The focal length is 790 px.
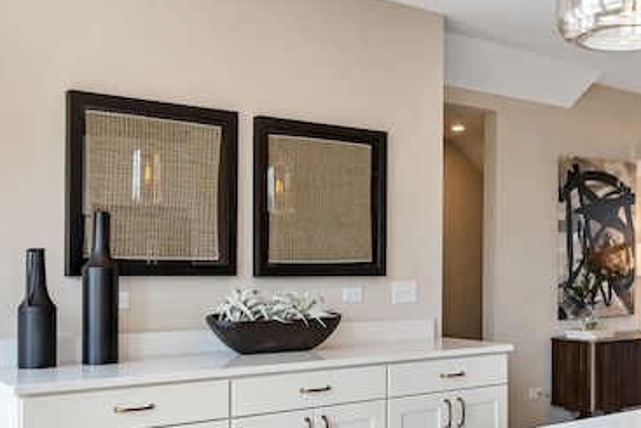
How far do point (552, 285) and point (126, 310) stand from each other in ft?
10.9

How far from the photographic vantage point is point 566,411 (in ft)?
18.0

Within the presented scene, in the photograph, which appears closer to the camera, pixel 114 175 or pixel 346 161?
pixel 114 175

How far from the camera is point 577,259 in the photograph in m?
5.74

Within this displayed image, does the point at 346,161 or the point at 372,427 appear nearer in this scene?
the point at 372,427

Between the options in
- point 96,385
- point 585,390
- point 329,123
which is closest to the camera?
point 96,385

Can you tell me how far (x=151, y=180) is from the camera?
11.5 feet

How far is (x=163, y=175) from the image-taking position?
354cm

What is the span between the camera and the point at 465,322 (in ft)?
21.1

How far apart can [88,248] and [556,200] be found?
3534 mm

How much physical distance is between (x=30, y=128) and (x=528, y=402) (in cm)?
374

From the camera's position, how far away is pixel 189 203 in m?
3.60

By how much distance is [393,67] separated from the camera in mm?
4293

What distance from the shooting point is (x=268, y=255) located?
379 centimetres

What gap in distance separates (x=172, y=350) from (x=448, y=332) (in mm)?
3432

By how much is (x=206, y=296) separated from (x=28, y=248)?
0.79m

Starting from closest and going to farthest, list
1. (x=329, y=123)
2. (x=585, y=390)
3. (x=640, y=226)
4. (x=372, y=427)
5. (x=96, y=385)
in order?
(x=96, y=385), (x=372, y=427), (x=329, y=123), (x=585, y=390), (x=640, y=226)

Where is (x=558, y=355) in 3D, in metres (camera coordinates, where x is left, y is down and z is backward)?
(-1.71, 1.02, -5.50)

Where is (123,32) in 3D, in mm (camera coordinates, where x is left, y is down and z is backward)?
(836, -771, -3540)

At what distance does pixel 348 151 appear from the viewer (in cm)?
407

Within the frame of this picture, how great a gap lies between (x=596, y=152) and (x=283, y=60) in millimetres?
3098

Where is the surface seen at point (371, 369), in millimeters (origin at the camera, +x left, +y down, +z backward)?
(-222, 682, -3417)
